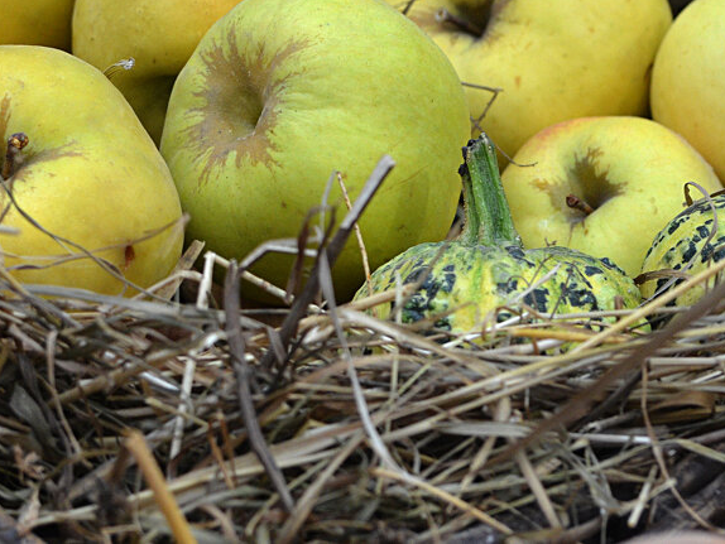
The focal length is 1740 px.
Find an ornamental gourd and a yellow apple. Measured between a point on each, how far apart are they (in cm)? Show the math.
Ornamental gourd: at (491, 270), depth ≈ 40.3 cm
Yellow apple: at (24, 169), depth ≈ 41.2 cm
Difference across the image ≈ 11.3 cm
Depth difference = 41.2 - 40.3 = 0.9 cm
Distance = sqrt(difference across the image^2 + depth difference^2) = sqrt(11.3^2 + 0.9^2) = 11.3 cm
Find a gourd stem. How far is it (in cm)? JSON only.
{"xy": [484, 197], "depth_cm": 43.7}
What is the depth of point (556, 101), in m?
0.533
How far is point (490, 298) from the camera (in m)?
0.397
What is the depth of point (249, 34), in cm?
45.6
